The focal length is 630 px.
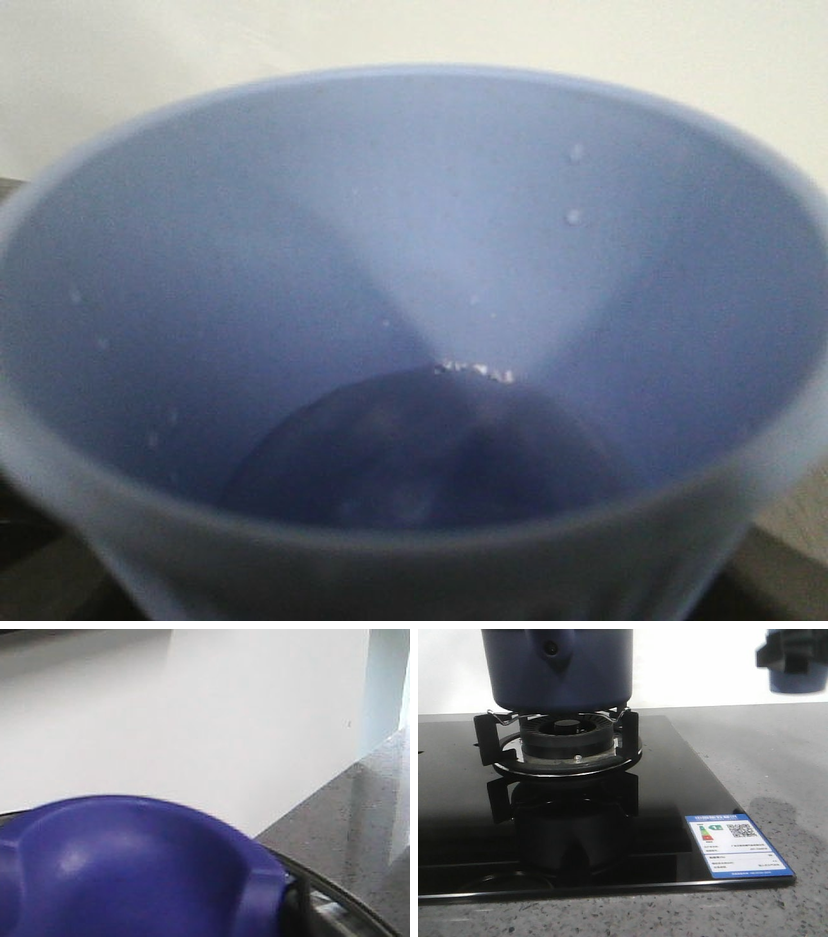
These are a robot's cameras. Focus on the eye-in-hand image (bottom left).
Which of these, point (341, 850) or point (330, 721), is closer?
point (341, 850)

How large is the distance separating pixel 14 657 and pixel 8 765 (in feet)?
0.226

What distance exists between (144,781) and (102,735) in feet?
0.234

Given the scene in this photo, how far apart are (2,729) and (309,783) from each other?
1.605 ft

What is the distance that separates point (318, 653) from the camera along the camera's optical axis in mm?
710

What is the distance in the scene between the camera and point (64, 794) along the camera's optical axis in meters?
0.443

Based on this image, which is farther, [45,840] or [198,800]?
[198,800]

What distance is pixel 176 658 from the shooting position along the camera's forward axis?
1.666ft

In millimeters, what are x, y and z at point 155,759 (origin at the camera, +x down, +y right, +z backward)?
(-20, -41, -521)

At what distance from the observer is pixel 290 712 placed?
69.7 cm

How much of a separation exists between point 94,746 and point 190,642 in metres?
0.128

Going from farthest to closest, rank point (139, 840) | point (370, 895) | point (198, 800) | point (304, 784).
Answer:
1. point (304, 784)
2. point (370, 895)
3. point (198, 800)
4. point (139, 840)

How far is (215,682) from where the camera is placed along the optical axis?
1.840ft

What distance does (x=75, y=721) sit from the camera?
433mm

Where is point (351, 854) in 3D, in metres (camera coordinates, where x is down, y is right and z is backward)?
(0.075, 0.153, -0.695)

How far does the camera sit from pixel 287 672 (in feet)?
2.189

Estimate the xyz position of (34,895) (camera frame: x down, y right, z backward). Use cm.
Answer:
(1.9, -2.9, -10.6)

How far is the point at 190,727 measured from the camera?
0.551 metres

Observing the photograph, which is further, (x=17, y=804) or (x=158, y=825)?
(x=17, y=804)

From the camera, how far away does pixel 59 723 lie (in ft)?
1.379

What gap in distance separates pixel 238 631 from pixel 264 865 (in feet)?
1.568

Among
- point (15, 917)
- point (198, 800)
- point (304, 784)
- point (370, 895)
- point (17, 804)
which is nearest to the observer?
point (15, 917)
